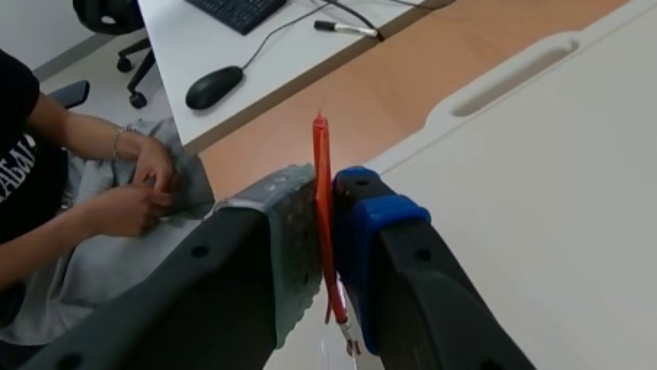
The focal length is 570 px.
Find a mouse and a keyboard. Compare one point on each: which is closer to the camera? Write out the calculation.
Mouse: at (216, 85), depth: about 91.5 cm
Keyboard: at (238, 0), depth: about 111.1 cm
Depths: 91.5 < 111.1
Closer to the camera: mouse
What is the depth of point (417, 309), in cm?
7.8
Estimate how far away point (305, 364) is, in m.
0.312
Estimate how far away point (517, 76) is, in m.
0.416
